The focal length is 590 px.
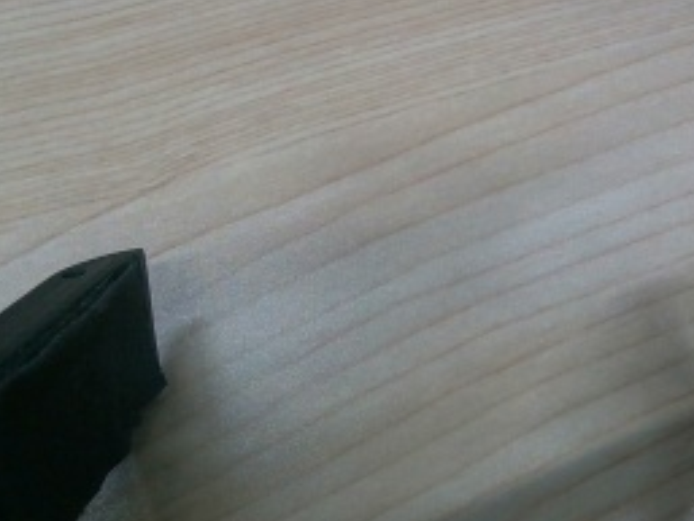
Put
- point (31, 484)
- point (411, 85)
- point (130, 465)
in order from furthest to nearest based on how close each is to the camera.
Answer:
point (411, 85) → point (130, 465) → point (31, 484)

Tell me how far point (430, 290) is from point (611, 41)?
3.05 inches

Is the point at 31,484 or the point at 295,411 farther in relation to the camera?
the point at 295,411

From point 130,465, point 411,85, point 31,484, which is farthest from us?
point 411,85

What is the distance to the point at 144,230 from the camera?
0.396ft

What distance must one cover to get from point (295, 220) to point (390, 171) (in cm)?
2.3

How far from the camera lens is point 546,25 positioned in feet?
0.447

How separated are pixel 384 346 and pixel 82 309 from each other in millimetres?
54

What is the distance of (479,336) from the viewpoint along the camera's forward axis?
0.362ft

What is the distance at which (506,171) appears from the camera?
122 mm

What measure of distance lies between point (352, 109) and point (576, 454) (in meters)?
0.084

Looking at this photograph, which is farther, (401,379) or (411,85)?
(411,85)

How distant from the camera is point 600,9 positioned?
140mm

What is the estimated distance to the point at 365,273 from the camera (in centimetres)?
11.5

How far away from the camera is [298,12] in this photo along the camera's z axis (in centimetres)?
14.3

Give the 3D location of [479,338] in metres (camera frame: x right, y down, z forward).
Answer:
(0.025, 0.015, 0.110)

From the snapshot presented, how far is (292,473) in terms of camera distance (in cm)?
10.2

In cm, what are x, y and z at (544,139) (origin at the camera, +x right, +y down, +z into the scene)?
(4.3, -2.6, 12.5)

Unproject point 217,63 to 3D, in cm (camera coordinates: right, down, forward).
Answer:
(-3.0, -4.6, 13.7)

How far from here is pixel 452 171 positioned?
123 millimetres

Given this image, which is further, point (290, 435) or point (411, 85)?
point (411, 85)

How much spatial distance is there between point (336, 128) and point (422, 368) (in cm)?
5.5
